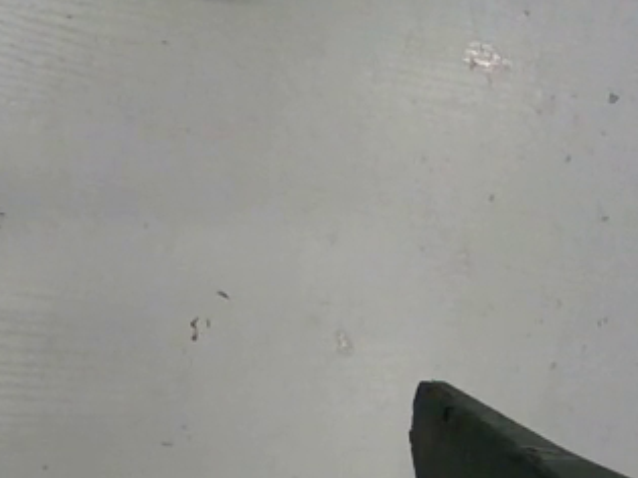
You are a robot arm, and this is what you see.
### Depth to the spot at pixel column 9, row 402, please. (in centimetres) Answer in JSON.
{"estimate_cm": 28.8}

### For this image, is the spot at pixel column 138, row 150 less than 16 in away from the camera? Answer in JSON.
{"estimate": true}

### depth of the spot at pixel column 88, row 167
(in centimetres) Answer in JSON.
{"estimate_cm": 28.9}

